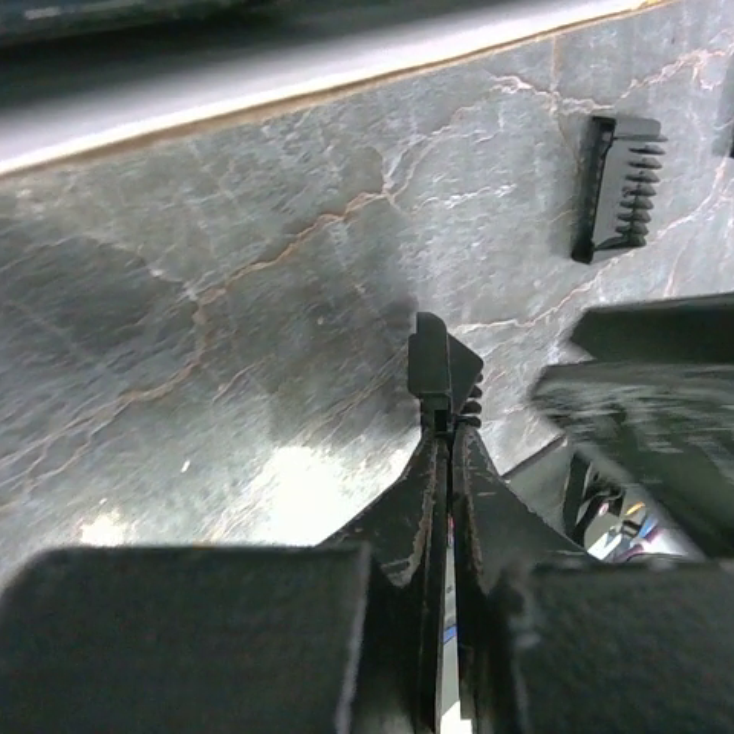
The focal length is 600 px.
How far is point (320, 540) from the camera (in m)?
0.17
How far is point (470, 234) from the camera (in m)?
0.17
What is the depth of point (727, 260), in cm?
36.6
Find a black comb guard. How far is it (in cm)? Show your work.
Pixel: (621, 175)
Endpoints: (610, 256), (630, 118)
Size in pixels = √((630 - 610)² + (256 - 118)²) = 139 px
True size ≈ 4.7 cm
Depth = focal length · true size / size in pixels = 600 · 4.7 / 139 = 20.3 cm
